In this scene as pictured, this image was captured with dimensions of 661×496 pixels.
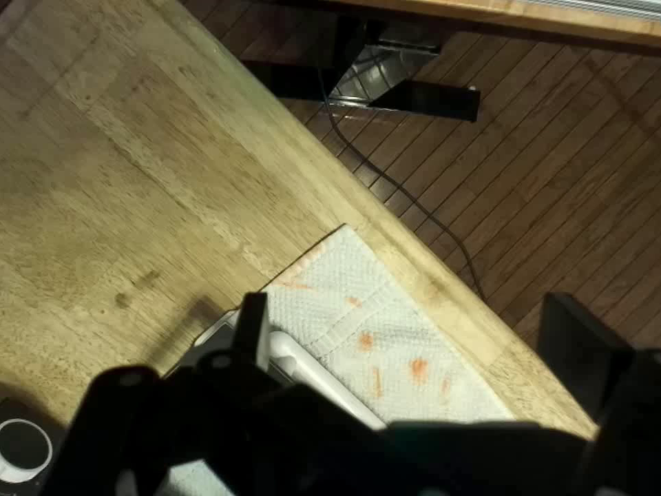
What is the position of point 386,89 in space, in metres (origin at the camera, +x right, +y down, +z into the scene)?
(0.124, -0.355, 1.138)

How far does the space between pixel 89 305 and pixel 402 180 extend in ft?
3.413

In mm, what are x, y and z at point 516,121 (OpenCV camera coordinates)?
(485, -330, 1344)

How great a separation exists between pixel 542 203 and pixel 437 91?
1.388 feet

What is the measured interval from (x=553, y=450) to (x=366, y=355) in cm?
33.5

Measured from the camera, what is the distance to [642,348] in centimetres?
150.2

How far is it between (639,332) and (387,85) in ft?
3.410

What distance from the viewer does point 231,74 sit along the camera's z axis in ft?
1.242

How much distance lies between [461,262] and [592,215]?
1.250ft

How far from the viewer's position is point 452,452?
90 mm

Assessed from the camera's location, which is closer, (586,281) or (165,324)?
(165,324)

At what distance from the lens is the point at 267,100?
0.385m

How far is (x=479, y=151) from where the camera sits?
134.6 centimetres

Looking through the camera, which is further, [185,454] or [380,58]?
[380,58]

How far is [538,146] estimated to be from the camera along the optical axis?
1362 millimetres

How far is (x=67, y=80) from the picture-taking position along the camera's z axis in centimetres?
36.5

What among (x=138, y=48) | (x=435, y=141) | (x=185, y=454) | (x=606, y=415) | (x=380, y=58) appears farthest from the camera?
(x=435, y=141)

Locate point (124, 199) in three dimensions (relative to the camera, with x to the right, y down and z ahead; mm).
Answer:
(-158, -37, 383)

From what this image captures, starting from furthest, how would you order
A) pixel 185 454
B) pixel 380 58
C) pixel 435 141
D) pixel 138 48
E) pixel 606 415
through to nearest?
pixel 435 141
pixel 380 58
pixel 138 48
pixel 185 454
pixel 606 415

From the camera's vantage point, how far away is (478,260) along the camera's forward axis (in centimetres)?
139.6

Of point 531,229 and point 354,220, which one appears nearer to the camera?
point 354,220

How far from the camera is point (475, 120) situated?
1.326 metres

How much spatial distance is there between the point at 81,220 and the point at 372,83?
87.6 centimetres
